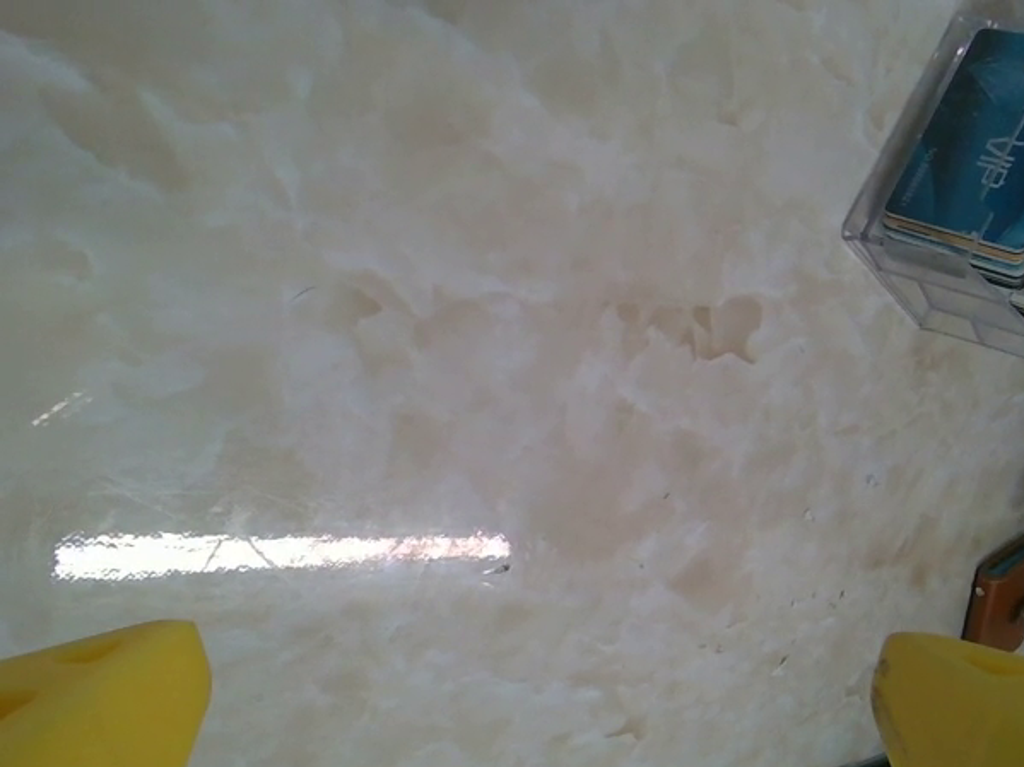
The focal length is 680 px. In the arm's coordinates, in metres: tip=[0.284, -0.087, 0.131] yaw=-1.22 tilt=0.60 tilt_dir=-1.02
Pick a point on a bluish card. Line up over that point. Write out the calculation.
Bluish card: at (997, 154)
Going straight down, the gripper lands at: (303, 419)
Error right in the picture ≈ 0.267 m
Error up in the picture ≈ 0.074 m
Picture right, in the arm's axes = (cos(yaw), sin(yaw)) = (cos(-1.22), sin(-1.22)) = (0.344, -0.939)
Picture up, in the arm's axes = (-sin(yaw), cos(yaw)) = (0.939, 0.344)
Move = error right · picture right + error up · picture up = 0.267 · (0.344, -0.939) + 0.074 · (0.939, 0.344) = (0.161, -0.225) m
Goal = tip + move = (0.284, -0.087) + (0.161, -0.225) = (0.445, -0.312) m
Distance to move = √(0.161² + (-0.225)²) = 0.277 m
Lined up already (within 0.02 m)? 0.277 ≥ 0.02, so no
